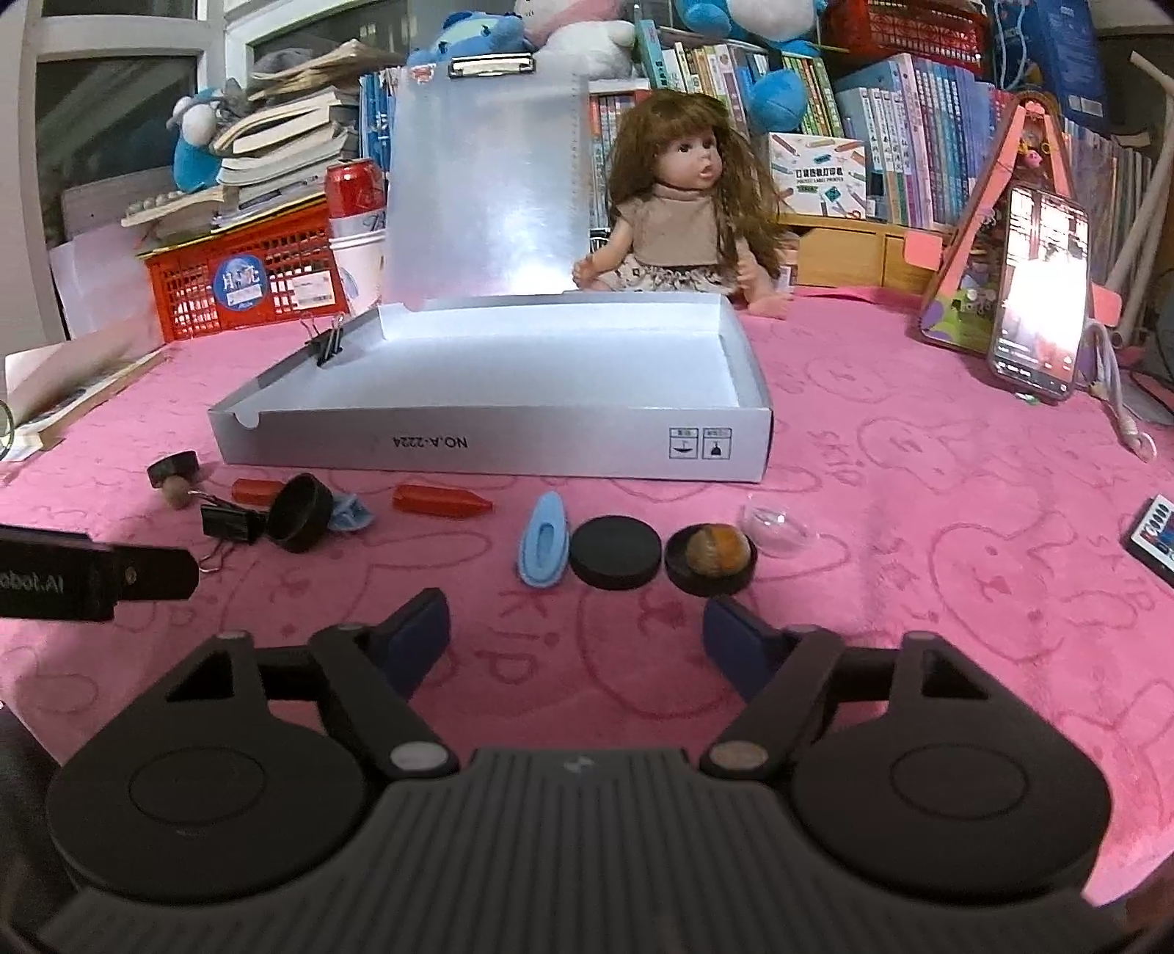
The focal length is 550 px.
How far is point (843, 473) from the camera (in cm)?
24.2
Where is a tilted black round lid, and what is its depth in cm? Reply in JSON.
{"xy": [299, 512], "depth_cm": 21.1}
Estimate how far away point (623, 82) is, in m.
0.51
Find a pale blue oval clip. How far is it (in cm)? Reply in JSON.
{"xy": [545, 540], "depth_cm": 19.6}
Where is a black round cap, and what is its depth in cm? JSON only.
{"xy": [172, 467], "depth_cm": 24.7}
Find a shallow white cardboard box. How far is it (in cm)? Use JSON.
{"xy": [507, 434], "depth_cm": 24.1}
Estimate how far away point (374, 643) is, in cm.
9.5
